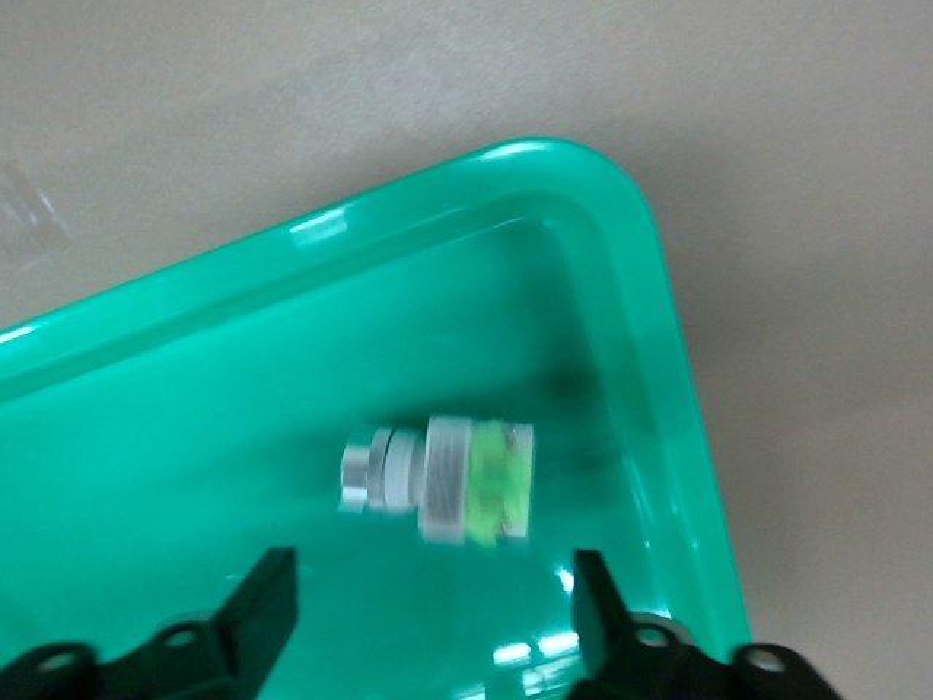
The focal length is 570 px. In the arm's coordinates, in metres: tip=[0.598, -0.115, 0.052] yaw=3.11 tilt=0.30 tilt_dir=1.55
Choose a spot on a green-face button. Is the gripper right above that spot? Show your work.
Green-face button: pixel (445, 479)
Going straight down, the gripper lands at: (438, 522)
Gap right in the picture ≈ 0.003 m
Gap up in the picture ≈ 0.012 m
Picture right, in the arm's axes = (cos(yaw), sin(yaw)) = (cos(3.11), sin(3.11)) = (-1.000, 0.032)
Picture up, in the arm's axes = (-sin(yaw), cos(yaw)) = (-0.032, -1.000)
Move = gap right · picture right + gap up · picture up = 0.003 · (-1.000, 0.032) + 0.012 · (-0.032, -1.000) = (-0.003, -0.012) m
Goal = tip + move = (0.598, -0.115) + (-0.003, -0.012) = (0.595, -0.127) m
Distance to move = √((-0.003)² + (-0.012)²) = 0.012 m
Lined up (within 0.02 m)? 0.012 < 0.02, so yes
